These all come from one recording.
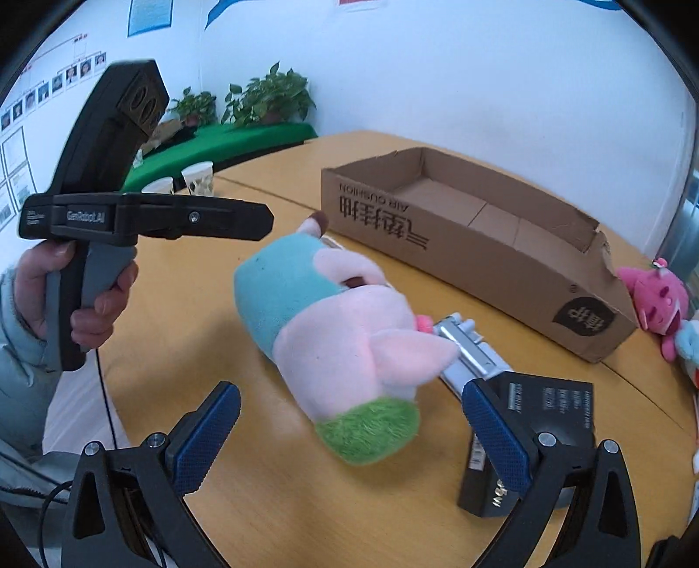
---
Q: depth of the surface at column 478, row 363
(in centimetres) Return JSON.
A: {"value_cm": 22.7}
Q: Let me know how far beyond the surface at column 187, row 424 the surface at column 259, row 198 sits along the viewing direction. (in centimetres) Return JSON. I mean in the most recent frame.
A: {"value_cm": 42.2}
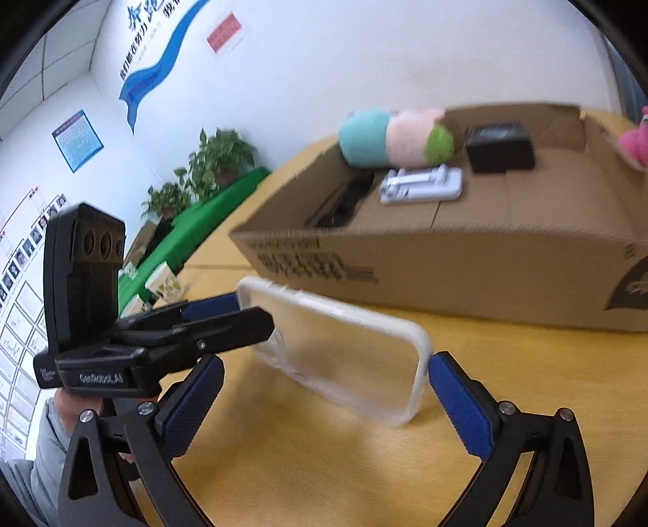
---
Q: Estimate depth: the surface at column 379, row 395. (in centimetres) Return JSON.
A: {"value_cm": 15.6}
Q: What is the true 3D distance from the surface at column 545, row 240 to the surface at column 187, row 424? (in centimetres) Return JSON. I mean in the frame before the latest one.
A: {"value_cm": 60.5}
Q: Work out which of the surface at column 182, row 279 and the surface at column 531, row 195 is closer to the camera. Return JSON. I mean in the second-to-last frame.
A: {"value": "surface at column 182, row 279"}
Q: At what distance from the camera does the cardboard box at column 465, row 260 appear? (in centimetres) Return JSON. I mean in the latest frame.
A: {"value_cm": 12.9}
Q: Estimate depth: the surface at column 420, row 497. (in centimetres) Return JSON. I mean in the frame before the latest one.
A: {"value_cm": 16.4}
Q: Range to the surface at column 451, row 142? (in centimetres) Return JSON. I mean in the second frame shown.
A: {"value_cm": 28.7}
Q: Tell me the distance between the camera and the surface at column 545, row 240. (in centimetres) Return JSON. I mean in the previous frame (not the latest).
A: {"value_cm": 43.1}
